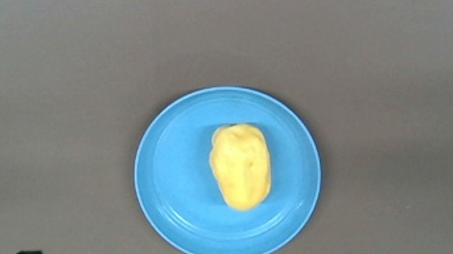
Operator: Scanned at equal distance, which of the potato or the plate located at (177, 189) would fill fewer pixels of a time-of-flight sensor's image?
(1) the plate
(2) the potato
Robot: (2) the potato
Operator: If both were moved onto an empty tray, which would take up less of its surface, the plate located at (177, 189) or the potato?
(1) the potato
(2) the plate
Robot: (1) the potato
